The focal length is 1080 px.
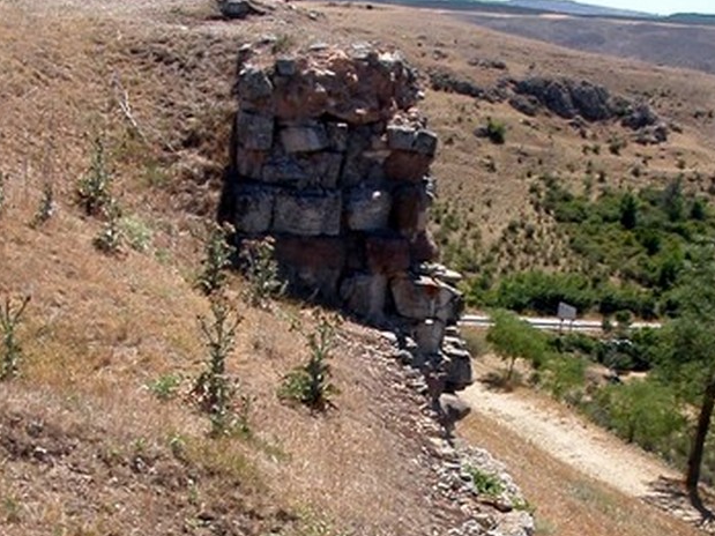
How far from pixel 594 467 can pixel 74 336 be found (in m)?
16.8

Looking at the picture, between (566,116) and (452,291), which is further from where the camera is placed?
(566,116)

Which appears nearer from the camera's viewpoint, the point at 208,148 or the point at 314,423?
the point at 314,423

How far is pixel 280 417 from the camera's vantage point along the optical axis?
10.8 metres

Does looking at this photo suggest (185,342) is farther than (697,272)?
No

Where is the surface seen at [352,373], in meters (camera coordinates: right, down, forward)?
(-0.06, 1.29, 13.31)

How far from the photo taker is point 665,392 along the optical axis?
27354mm

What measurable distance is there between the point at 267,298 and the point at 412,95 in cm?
542

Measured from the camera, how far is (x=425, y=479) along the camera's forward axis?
1127 cm

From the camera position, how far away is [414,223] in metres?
16.6

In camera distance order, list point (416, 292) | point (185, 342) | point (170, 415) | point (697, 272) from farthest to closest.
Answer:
point (697, 272) → point (416, 292) → point (185, 342) → point (170, 415)

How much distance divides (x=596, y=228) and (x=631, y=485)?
29.4m

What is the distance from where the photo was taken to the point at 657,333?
91.5 ft

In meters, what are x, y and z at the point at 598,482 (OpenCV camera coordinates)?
(5.13, 4.55, 23.06)

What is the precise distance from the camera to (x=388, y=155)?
16.8m

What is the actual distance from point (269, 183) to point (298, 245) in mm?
1131

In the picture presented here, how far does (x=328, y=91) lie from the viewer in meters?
16.7

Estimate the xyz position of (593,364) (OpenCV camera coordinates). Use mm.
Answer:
(8252, 3377, 37888)

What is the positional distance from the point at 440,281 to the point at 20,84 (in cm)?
739

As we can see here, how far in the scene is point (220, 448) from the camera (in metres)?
9.34

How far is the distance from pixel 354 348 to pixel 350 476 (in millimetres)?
4449

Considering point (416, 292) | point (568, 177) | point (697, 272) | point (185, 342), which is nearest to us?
point (185, 342)

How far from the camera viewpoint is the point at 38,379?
1003cm
